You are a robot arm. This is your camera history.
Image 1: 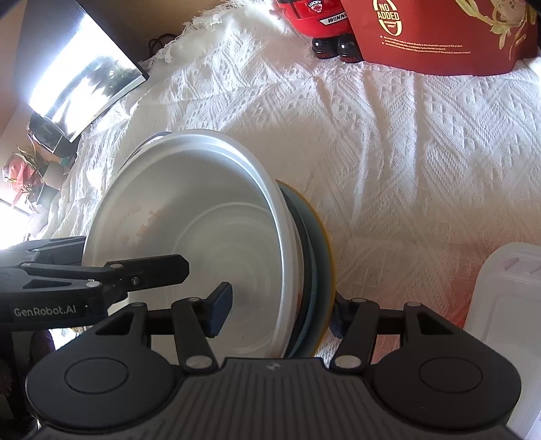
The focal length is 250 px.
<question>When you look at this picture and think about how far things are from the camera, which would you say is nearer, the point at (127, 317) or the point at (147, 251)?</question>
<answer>Between the point at (127, 317) and the point at (147, 251), the lens is nearest to the point at (127, 317).</answer>
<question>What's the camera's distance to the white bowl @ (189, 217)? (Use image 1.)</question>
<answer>The depth at the white bowl @ (189, 217) is 15.6 centimetres.</answer>
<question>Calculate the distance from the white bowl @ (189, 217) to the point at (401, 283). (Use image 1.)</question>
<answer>From the white bowl @ (189, 217) to the point at (401, 283) it is 14.8 centimetres.</answer>
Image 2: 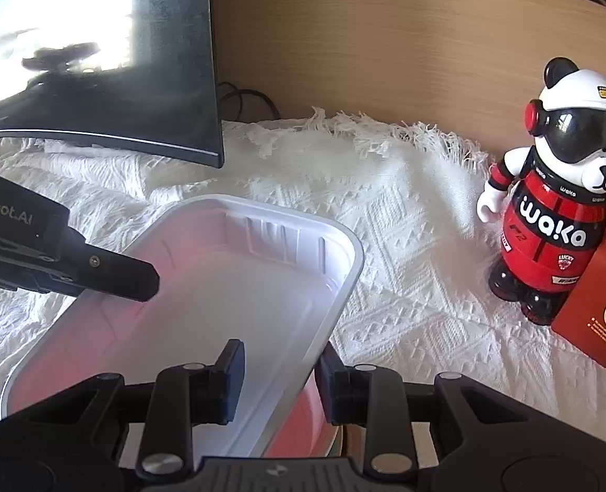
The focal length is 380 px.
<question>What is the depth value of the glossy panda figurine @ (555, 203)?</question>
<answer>Measured from the camera, the glossy panda figurine @ (555, 203) is 25.7 centimetres away.</answer>
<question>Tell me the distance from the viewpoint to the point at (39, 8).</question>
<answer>The photo places the point at (39, 8) at a depth of 39.1 centimetres.</answer>
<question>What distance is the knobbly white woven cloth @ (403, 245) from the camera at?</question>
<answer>The distance from the camera to the knobbly white woven cloth @ (403, 245) is 37.6 centimetres.</answer>
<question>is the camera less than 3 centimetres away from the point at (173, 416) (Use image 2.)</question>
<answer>No.</answer>
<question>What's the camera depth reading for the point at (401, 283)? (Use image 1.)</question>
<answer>The point at (401, 283) lies at roughly 15.4 centimetres from the camera.</answer>
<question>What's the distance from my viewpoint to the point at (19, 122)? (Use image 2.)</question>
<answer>The camera's distance to the point at (19, 122) comes out to 54.7 centimetres.</answer>
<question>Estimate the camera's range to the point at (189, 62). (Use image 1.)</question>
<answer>Along the camera's viewing axis, the point at (189, 62) is 37.7 centimetres out.</answer>
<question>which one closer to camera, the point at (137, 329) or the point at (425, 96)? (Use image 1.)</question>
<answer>Comparing the point at (137, 329) and the point at (425, 96), the smaller distance from the camera belongs to the point at (137, 329).</answer>
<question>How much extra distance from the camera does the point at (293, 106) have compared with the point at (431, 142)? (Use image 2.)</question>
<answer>Measured from the camera, the point at (293, 106) sits behind the point at (431, 142) by 7.6 centimetres.</answer>
